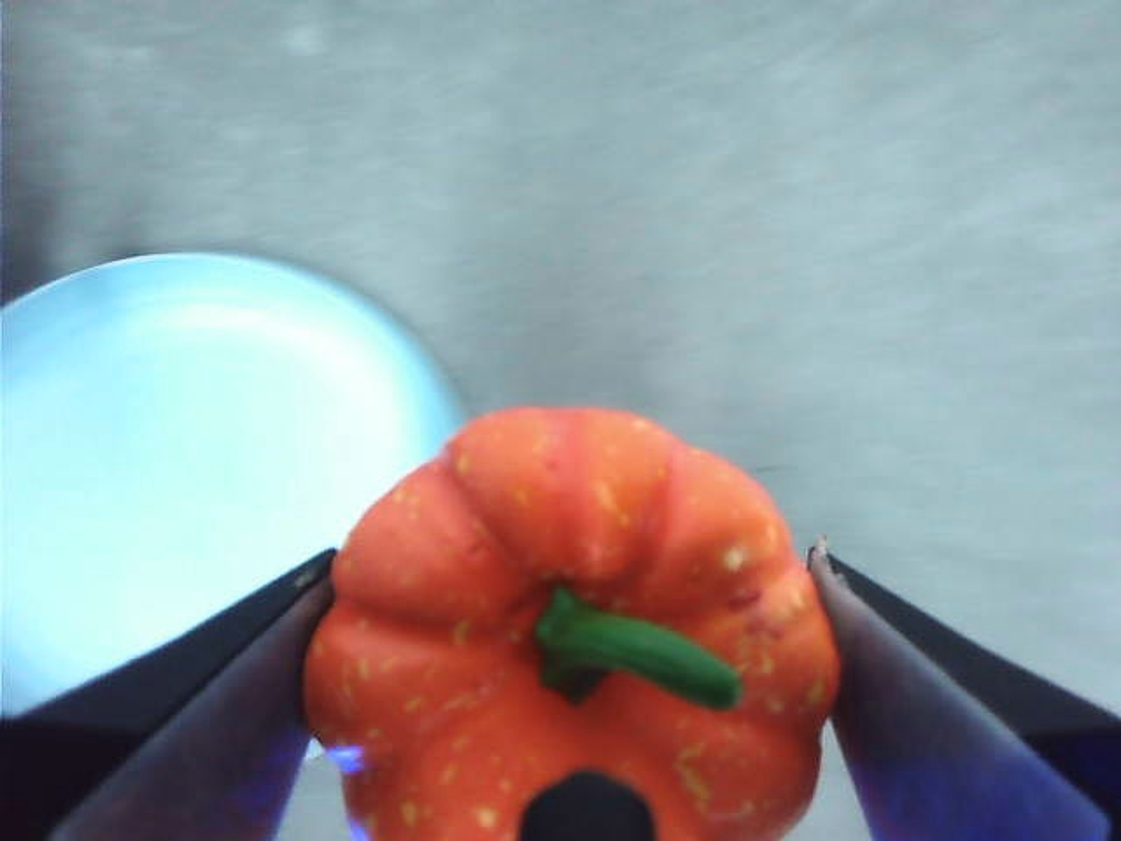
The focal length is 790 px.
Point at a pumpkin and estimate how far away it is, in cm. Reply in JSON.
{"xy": [570, 621], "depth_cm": 9.5}
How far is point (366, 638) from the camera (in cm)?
10.0
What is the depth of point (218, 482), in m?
0.319
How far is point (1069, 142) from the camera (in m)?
0.565
